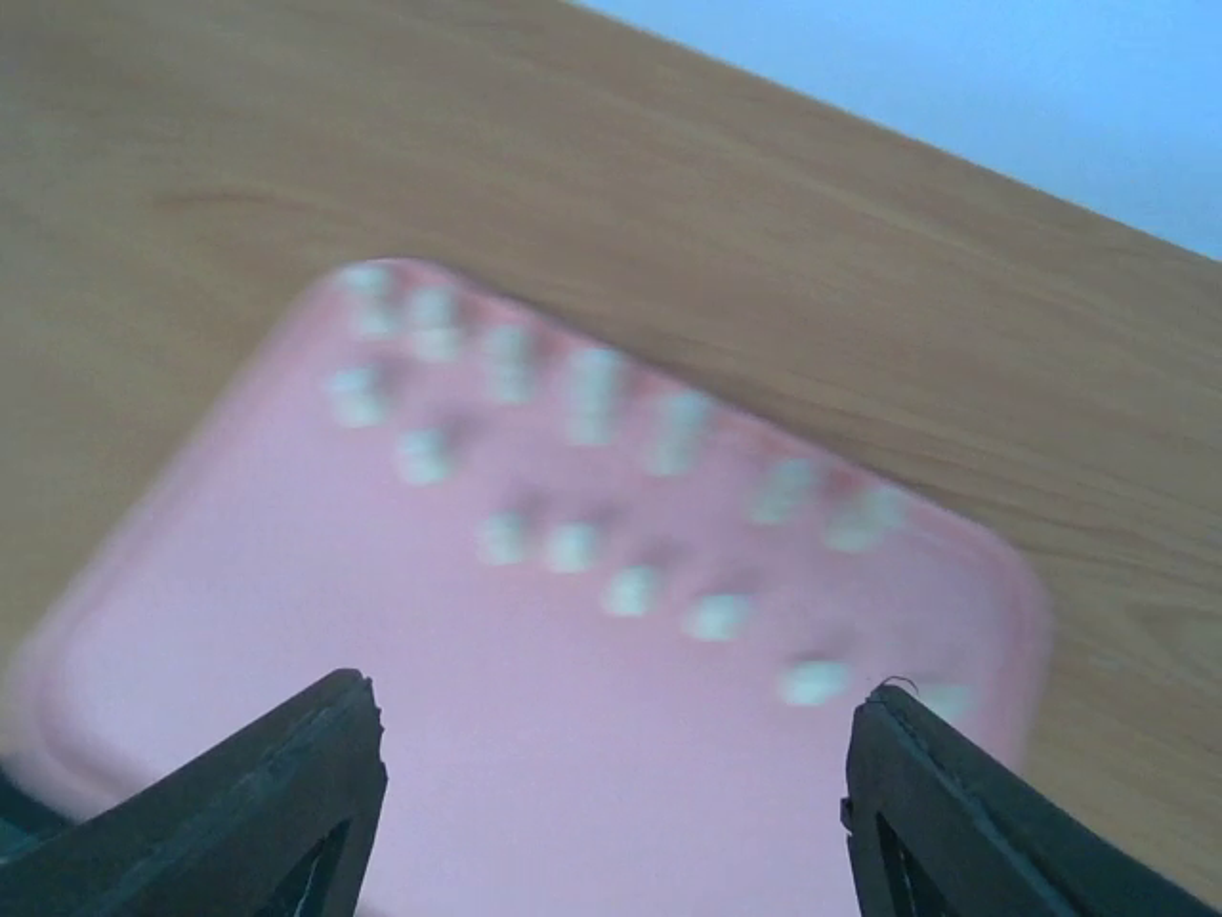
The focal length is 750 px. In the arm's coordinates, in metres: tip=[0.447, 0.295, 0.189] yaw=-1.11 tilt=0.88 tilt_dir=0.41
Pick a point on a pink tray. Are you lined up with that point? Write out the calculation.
Pink tray: at (592, 763)
Where the gripper would land if lowered straight down: (589, 770)
Offset right in the image ≈ 0.001 m
Offset up in the image ≈ 0.003 m
Image right, in the arm's axes = (cos(yaw), sin(yaw)) = (cos(-1.11), sin(-1.11)) = (0.445, -0.896)
Image up, in the arm's axes = (-sin(yaw), cos(yaw)) = (0.896, 0.445)
Move = offset right × image right + offset up × image up = 0.001 × (0.445, -0.896) + 0.003 × (0.896, 0.445) = (0.003, 0.000) m
Goal = tip + move = (0.447, 0.295) + (0.003, 0.000) = (0.450, 0.295) m
Length of the move = √(0.003² + 0.000²) = 0.003 m
Lined up (within 0.02 m)? 0.003 < 0.02, so yes
